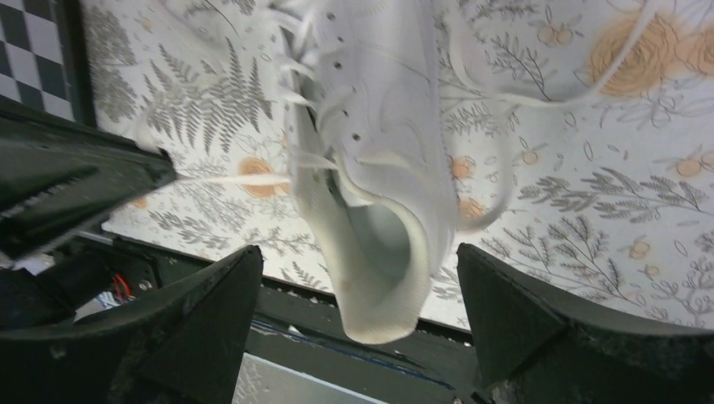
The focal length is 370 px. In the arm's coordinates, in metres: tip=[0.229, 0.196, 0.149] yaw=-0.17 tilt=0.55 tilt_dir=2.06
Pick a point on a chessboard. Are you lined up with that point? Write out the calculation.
Chessboard: at (43, 66)
Going straight down, the gripper lands at: (387, 209)
Gap right in the picture: about -0.368 m
Gap up in the picture: about 0.053 m
Picture right, in the arm's axes = (cos(yaw), sin(yaw)) = (cos(-0.17), sin(-0.17)) = (0.986, -0.169)
Picture up, in the arm's axes = (-sin(yaw), cos(yaw)) = (0.169, 0.986)
Move = gap right * picture right + gap up * picture up = -0.368 * (0.986, -0.169) + 0.053 * (0.169, 0.986) = (-0.354, 0.114) m
Goal = tip + move = (0.229, 0.196) + (-0.354, 0.114) = (-0.125, 0.310) m
Length of the move = sqrt((-0.354)^2 + 0.114^2) = 0.372 m
Lined up (within 0.02 m)? 0.372 >= 0.02, so no
